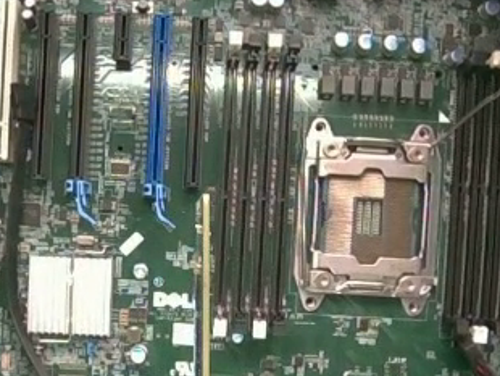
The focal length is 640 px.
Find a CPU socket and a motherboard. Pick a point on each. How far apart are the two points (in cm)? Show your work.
CPU socket: at (366, 191), depth ≈ 34.4 cm
Motherboard: at (292, 83), depth ≈ 34.3 cm
Offset across the image ≈ 7.1 cm
Depth offset = 34.4 − 34.3 = 0.1 cm
Distance = √(offset across the image² + depth offset²) = √(7.1² + 0.1²) = 7.1 cm
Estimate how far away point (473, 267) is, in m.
0.345
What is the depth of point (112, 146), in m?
0.347
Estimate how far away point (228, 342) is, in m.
0.349
